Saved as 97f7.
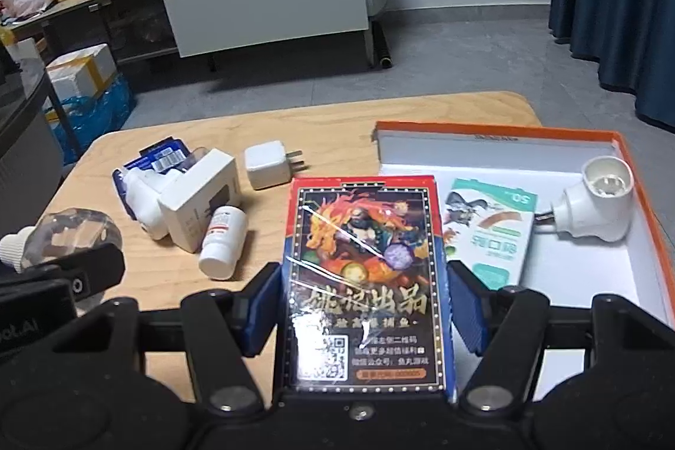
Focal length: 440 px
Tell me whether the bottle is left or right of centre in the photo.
Left
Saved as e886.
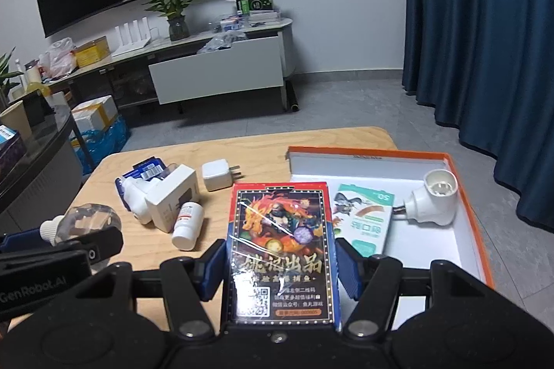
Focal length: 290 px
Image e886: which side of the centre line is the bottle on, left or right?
Left
